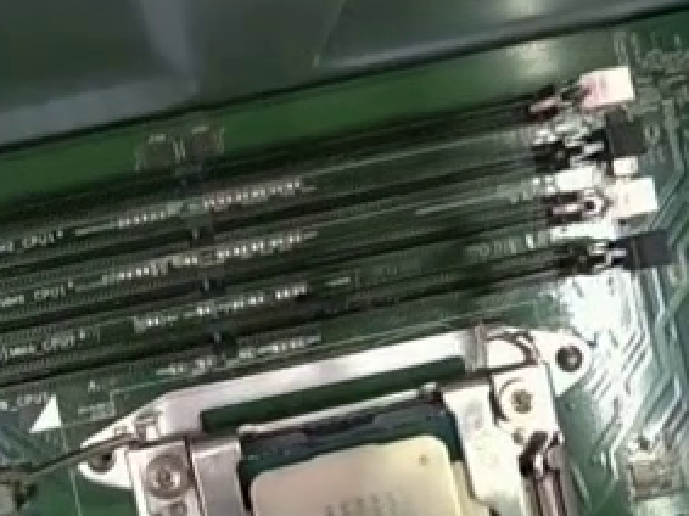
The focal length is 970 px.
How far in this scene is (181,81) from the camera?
16.9 cm

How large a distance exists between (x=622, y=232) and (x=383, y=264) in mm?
44

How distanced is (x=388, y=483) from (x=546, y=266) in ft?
0.171

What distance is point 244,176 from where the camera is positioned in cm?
18.8

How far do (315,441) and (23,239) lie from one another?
6.9cm

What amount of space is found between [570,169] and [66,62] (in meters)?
0.099

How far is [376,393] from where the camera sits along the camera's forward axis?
0.191 metres

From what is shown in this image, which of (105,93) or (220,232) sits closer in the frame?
(105,93)

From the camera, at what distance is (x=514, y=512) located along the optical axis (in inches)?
7.47

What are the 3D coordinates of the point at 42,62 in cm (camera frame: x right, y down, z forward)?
(-4.4, -2.9, 13.7)

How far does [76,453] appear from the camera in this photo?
18.5 cm

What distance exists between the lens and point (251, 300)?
18.8 centimetres

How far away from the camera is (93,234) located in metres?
0.184

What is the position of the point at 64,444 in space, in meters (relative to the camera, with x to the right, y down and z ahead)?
(-0.055, 0.037, 0.185)

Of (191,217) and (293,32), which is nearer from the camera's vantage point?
(293,32)

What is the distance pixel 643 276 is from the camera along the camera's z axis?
200 millimetres

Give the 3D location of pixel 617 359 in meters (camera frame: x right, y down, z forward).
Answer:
(0.053, 0.020, 0.199)

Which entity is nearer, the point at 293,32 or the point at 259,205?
the point at 293,32

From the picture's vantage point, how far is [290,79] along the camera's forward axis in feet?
0.611

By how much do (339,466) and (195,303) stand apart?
0.136 ft

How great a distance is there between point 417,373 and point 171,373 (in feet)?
0.157
